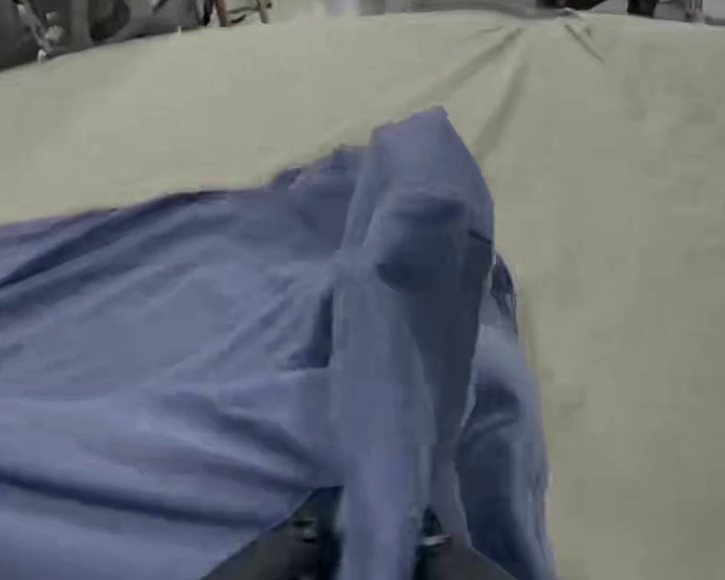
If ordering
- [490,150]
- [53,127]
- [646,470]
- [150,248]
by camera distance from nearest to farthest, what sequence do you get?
[646,470] < [150,248] < [490,150] < [53,127]

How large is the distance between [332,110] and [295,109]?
0.150 feet

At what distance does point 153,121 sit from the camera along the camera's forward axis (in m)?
0.601

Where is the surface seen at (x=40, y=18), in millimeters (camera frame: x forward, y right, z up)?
(1188, -921, 756)

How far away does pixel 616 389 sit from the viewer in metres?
0.266

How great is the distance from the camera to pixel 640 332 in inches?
11.52

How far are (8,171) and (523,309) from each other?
620 millimetres

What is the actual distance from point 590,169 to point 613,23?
0.553 metres

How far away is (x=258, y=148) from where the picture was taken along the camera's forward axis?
1.667ft

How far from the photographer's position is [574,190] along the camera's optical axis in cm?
40.6

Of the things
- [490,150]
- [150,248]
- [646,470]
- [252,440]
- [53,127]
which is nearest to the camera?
[252,440]

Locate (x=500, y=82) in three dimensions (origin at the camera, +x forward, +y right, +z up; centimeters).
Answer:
(58.9, 16.6, 25.0)

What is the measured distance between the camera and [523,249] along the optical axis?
359 millimetres

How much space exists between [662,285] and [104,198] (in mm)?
485

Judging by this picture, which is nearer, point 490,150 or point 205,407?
point 205,407

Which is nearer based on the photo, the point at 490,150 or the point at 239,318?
the point at 239,318

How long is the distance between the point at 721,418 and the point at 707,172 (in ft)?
0.910

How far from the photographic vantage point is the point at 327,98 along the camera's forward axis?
0.587 m

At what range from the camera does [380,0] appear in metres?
3.071

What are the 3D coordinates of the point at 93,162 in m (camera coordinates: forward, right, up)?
(0.535, -0.304, 0.140)

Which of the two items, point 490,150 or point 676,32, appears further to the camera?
point 676,32

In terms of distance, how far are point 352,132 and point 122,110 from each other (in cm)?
35.8

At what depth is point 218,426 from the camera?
199mm
